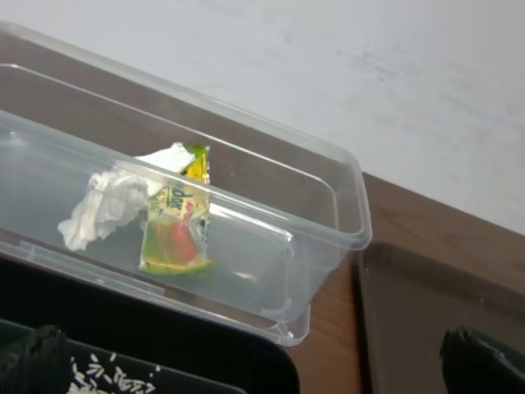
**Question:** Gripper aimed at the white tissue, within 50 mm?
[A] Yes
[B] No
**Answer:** B

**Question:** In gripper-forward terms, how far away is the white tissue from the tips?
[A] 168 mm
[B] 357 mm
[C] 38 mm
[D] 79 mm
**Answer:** A

